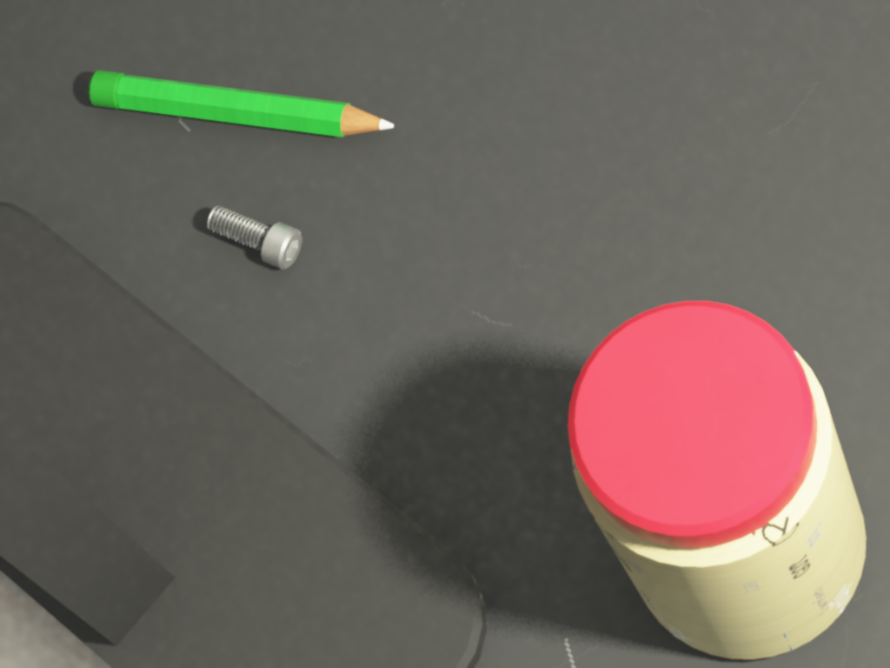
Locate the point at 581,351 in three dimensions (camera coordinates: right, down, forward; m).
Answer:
(0.039, 0.005, 0.863)

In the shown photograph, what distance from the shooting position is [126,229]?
2.979ft

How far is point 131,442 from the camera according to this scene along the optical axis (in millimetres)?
873

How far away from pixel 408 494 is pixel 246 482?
0.150 ft

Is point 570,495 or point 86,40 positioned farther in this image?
point 86,40

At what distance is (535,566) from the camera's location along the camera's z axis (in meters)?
0.845

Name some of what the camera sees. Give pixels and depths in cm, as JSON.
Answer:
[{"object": "jar", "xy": [718, 478], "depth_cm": 71.7}]

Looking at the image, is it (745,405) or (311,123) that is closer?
(745,405)

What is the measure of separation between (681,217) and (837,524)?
136mm

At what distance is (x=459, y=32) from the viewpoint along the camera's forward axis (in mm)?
906

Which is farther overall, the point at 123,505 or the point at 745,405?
the point at 123,505

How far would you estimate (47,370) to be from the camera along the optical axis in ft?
2.908

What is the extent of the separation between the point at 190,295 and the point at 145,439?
49 mm

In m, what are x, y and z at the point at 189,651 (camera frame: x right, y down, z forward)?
(-0.071, 0.088, 0.848)

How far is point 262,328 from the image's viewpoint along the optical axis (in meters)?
0.887

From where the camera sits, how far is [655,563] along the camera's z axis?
738mm

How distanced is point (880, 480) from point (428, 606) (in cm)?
12.8

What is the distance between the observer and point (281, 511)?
0.856 metres
